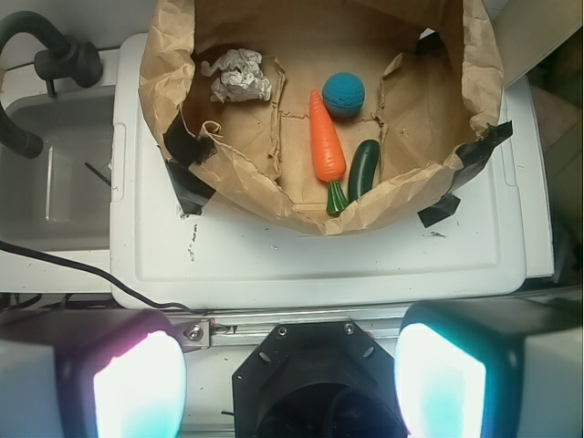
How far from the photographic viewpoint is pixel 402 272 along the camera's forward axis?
0.290 m

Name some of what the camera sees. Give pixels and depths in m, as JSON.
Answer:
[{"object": "carrot", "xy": [326, 137], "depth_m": 0.285}, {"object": "brown paper bag", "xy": [165, 65], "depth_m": 0.197}, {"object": "blue ball", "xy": [344, 93], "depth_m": 0.274}, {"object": "cucumber", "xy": [363, 171], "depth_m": 0.282}, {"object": "white tray", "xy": [320, 265], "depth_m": 0.292}, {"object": "white paper", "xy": [236, 74], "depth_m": 0.265}]

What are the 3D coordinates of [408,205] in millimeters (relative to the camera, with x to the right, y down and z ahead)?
(79, -11, 181)

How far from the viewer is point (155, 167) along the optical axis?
0.307 metres

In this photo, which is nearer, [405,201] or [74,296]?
[405,201]

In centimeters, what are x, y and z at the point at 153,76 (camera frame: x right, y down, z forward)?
(-8.5, -10.1, 20.1)

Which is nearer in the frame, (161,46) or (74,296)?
(161,46)

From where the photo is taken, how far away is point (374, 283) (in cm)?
28.9

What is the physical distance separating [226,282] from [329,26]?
0.898 ft

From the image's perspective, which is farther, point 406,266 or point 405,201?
point 406,266

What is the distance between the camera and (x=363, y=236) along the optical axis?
29.4 centimetres

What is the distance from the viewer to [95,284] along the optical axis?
0.301 meters

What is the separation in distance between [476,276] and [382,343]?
0.376ft

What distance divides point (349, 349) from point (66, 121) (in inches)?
16.81

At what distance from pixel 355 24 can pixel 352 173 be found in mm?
150

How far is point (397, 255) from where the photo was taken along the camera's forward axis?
29.2cm

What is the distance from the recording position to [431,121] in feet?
0.978

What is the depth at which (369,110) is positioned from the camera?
11.92 inches
